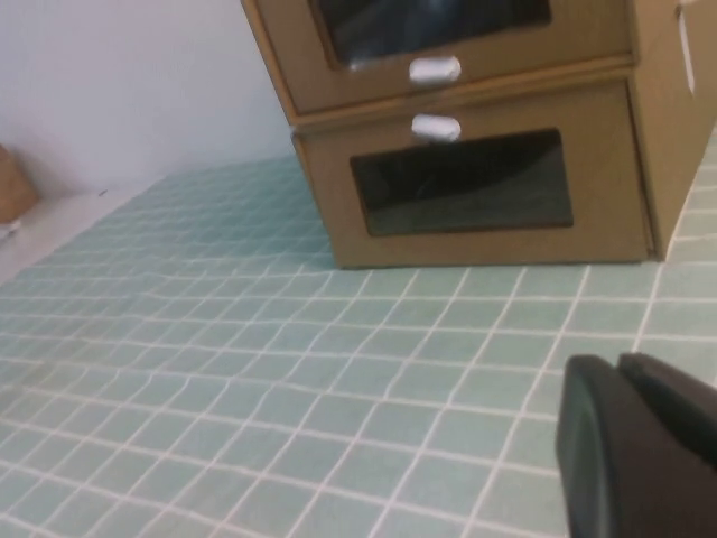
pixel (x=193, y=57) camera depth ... 1.058 metres
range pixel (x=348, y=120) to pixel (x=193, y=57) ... 0.624 metres
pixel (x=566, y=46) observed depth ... 0.410 metres
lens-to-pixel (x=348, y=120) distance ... 0.526 metres
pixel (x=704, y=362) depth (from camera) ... 0.373 metres
